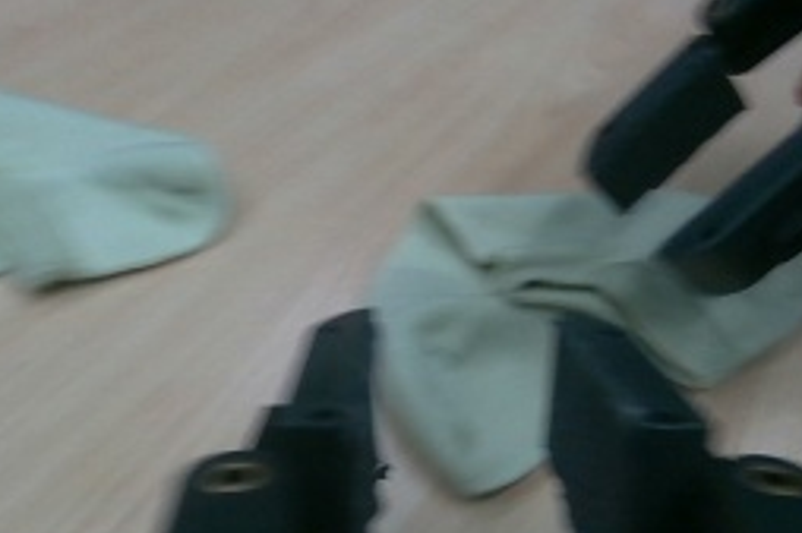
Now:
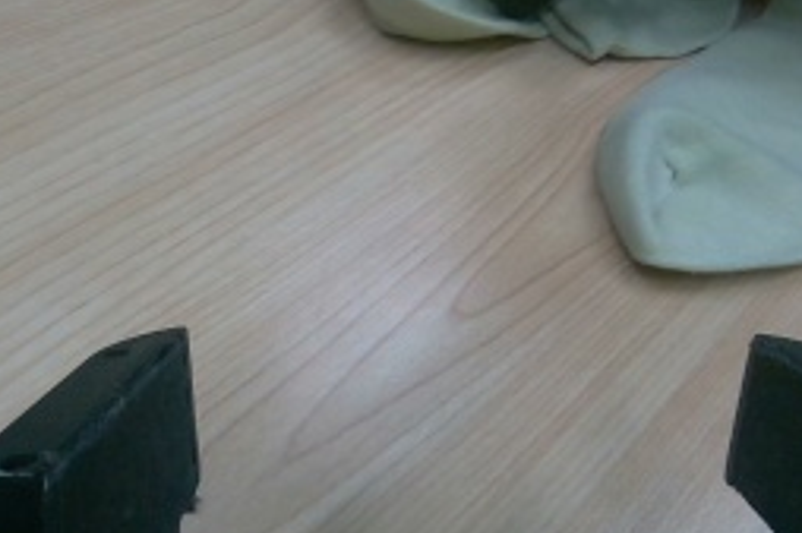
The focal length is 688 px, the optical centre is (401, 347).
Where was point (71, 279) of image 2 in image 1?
out of view
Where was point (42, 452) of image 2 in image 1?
on the gripper
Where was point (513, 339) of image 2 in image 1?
hidden
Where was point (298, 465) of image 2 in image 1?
out of view
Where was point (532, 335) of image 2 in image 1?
hidden
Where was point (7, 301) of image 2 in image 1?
out of view
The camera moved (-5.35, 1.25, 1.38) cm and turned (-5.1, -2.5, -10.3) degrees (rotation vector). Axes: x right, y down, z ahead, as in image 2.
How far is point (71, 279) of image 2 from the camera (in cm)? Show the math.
In image 1: out of view, so can't triangulate
Depth ≈ 15.2 cm
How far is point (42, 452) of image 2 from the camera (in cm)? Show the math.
In image 1: it moves with the camera, so can't triangulate
Depth ≈ 6.5 cm
